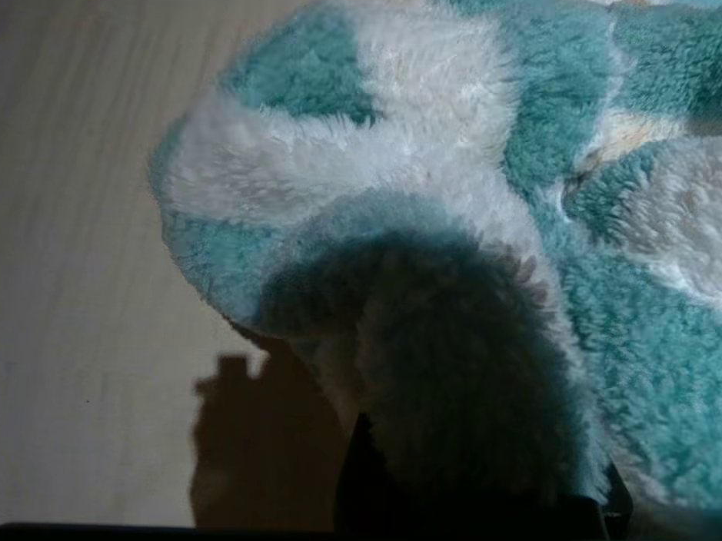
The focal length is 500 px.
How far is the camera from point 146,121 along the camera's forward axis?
0.193 metres

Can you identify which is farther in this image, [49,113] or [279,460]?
[49,113]

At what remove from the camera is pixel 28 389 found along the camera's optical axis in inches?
7.07

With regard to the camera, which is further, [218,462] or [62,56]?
[62,56]

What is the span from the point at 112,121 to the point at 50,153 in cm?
2.5

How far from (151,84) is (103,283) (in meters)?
0.076

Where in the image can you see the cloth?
(530, 225)

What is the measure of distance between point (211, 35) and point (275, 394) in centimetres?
13.7

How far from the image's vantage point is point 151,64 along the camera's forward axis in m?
0.196

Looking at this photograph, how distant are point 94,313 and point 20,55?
0.343ft

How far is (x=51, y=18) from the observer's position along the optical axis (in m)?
0.204

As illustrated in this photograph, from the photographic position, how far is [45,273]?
18.7 cm

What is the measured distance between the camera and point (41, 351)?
0.182m

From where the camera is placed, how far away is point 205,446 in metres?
0.171

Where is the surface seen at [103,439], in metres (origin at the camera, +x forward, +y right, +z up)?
(0.174, -0.086, -0.057)

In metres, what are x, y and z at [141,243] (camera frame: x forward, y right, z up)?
(0.185, -0.077, 0.009)

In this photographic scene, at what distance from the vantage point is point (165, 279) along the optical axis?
18.2 cm
